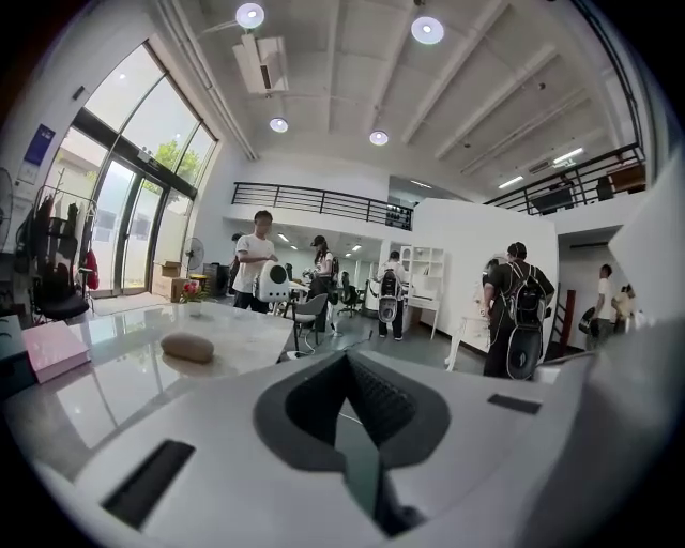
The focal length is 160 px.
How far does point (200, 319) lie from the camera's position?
561 mm

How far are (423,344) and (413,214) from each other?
163.93 inches

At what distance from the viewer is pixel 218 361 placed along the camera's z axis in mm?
344

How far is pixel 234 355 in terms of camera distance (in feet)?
1.29

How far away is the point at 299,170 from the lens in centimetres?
453.5

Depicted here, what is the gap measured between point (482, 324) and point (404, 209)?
4663 mm

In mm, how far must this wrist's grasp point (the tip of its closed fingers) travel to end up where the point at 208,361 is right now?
464

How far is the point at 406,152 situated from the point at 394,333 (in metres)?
5.81

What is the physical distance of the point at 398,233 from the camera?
16.090 ft

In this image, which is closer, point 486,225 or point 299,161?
point 486,225

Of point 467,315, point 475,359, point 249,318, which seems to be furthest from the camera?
point 475,359

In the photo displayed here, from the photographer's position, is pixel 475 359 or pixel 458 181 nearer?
pixel 475 359

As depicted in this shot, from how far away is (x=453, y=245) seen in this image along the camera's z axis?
9.960ft

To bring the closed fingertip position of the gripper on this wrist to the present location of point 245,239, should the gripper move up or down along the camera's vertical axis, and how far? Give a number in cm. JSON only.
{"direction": "up", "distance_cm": 42.1}

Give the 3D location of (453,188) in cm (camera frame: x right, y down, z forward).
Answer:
(404.2, -312.1, 488.5)

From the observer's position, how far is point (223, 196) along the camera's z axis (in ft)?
12.72

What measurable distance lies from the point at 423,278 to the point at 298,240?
14.728ft

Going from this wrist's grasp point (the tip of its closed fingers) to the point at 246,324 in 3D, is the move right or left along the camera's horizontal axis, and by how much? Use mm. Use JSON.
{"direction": "left", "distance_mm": 447}

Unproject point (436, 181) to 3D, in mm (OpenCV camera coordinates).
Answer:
(3289, -3273, 4825)

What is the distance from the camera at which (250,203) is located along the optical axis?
4423mm

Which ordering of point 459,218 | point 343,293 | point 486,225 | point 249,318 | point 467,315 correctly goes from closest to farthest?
point 249,318
point 467,315
point 486,225
point 459,218
point 343,293

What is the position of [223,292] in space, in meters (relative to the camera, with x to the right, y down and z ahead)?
(-3.153, 0.504, 3.678)

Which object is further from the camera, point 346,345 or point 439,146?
point 439,146

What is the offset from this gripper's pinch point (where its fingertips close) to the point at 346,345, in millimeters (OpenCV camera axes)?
(35, 963, 2073)

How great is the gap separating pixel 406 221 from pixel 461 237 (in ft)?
8.26

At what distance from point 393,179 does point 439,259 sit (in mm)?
3568

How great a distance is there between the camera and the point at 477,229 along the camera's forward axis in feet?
8.07
